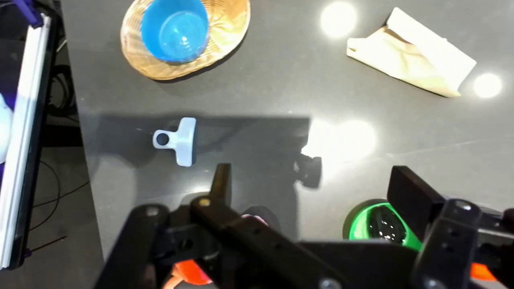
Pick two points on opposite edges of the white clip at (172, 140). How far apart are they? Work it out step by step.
True size ≈ 7.0 cm
Endpoints: (152, 139), (194, 142)
Apparent size = √((194 - 152)² + (142 - 139)²) = 42 px
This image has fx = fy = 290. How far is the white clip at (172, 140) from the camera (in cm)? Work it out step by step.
Depth = focal length × true size / apparent size = 290 × 7.0 / 42 = 48.3 cm
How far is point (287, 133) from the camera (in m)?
0.528
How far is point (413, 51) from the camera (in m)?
0.464
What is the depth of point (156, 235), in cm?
9.5
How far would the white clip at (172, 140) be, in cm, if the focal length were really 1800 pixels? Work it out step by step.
Depth = focal length × true size / apparent size = 1800 × 7.0 / 42 = 300.0 cm
